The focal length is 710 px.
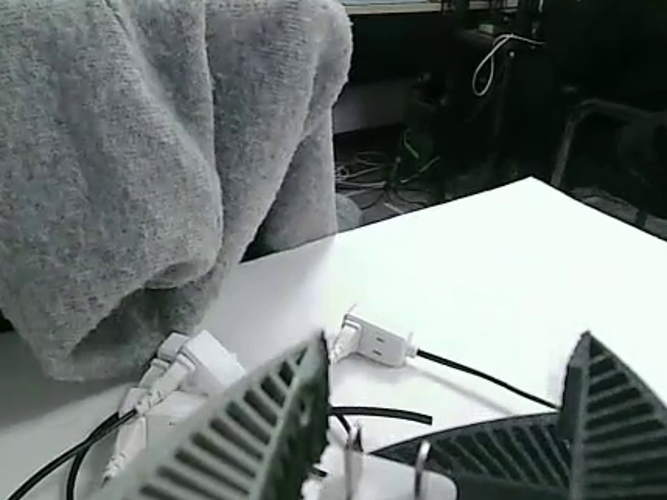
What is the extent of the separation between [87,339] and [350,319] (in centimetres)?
16.8

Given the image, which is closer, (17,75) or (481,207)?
(17,75)

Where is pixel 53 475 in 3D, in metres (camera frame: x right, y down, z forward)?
(-0.149, 0.120, 0.390)

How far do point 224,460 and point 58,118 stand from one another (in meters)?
0.340

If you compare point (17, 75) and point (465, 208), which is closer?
point (17, 75)

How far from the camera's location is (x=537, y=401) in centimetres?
45.7

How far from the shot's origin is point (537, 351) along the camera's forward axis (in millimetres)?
503

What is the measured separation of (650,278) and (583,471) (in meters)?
0.569

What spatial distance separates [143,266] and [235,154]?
0.101 m

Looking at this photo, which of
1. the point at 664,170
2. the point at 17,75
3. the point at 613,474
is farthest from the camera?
the point at 664,170

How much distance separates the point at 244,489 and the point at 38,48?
13.69 inches

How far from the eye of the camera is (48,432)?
0.416m

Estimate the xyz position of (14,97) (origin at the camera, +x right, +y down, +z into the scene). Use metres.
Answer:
(-0.169, -0.081, 0.377)

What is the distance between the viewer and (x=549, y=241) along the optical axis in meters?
0.638

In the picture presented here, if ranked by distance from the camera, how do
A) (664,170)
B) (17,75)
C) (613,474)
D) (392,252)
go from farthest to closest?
1. (664,170)
2. (392,252)
3. (17,75)
4. (613,474)

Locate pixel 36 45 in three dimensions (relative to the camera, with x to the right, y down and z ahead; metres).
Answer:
(-0.157, -0.108, 0.374)

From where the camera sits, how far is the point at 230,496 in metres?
0.089

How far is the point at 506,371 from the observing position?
1.579ft

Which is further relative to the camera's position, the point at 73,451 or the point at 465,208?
the point at 465,208

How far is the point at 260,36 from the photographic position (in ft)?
1.461

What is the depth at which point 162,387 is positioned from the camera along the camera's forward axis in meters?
0.413

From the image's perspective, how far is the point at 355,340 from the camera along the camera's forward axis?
471 millimetres

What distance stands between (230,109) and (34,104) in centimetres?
12.2
